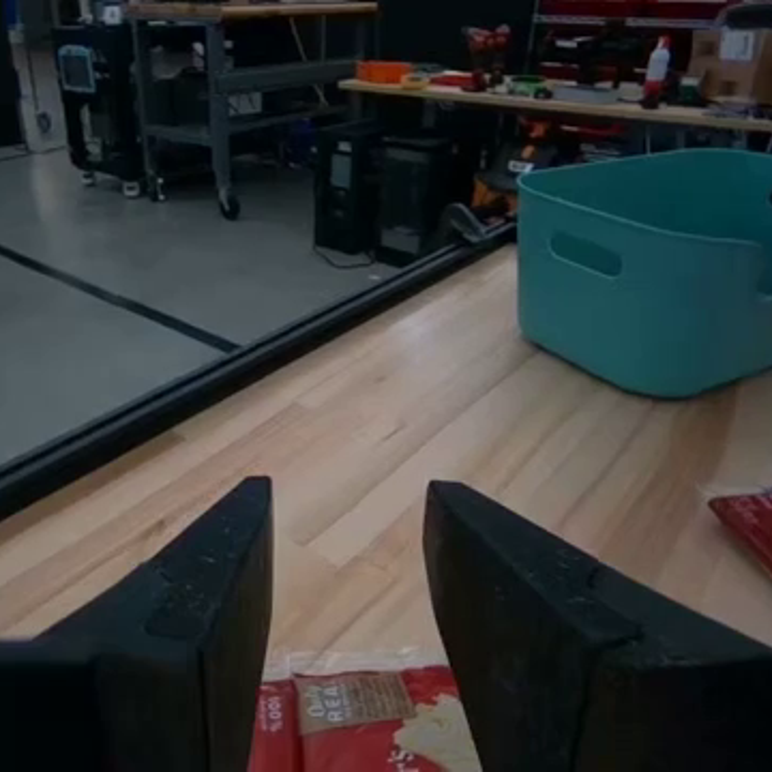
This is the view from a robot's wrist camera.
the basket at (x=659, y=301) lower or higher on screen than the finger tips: higher
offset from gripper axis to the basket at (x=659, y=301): right: 21.6 cm / down: 3.8 cm
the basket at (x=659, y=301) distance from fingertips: 39.4 cm
